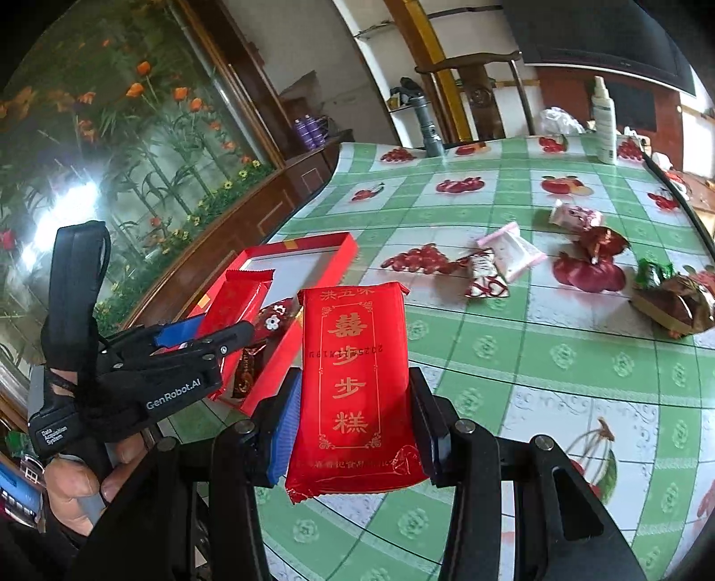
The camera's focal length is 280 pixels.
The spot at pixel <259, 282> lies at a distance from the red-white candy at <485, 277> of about 7.8 inches.
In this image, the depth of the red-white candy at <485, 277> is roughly 9.2 inches.
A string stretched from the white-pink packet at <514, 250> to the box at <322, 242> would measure 10.6 inches.
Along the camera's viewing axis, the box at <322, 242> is 16.0 inches out.
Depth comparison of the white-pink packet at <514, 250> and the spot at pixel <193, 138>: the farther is the spot at pixel <193, 138>.
